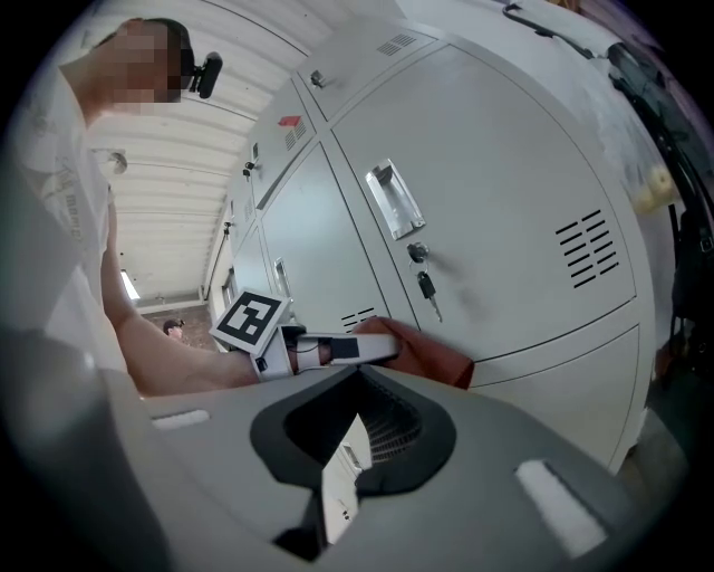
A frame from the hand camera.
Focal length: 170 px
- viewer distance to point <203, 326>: 139.9 inches
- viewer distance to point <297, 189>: 12.0 inches
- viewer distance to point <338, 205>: 9.7 inches
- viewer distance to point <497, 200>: 5.1 inches
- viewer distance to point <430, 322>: 7.3 inches
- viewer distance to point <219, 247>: 97.5 inches
